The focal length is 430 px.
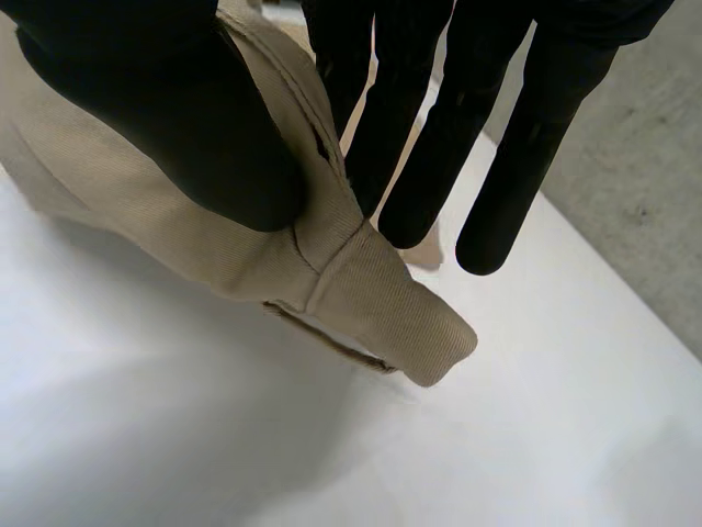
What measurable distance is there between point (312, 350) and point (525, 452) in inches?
5.96

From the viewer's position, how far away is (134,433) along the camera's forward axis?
174 mm

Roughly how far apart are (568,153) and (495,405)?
470 mm

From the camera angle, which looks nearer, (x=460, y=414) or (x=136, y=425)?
(x=136, y=425)

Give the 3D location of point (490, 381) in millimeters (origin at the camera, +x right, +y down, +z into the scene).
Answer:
(97, 82, 290)

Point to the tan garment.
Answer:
[373,296]

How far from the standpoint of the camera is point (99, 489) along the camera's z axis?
6.26 inches

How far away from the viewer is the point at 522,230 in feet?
1.631

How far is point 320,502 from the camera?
0.189 m

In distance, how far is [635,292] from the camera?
58.5cm

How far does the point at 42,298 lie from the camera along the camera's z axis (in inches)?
7.43

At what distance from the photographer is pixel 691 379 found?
488 mm

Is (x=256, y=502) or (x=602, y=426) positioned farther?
(x=602, y=426)

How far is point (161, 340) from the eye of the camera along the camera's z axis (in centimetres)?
20.0

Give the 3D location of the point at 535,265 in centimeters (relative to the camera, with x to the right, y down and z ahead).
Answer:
(19.6, 0.5, 44.9)

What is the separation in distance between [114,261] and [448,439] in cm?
20.1

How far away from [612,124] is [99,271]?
2.042 ft

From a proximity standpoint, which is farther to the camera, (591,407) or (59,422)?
(591,407)
